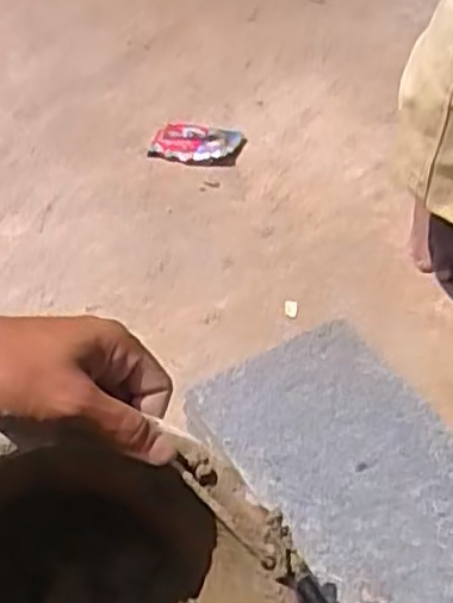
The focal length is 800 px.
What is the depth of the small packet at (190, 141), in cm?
104.2
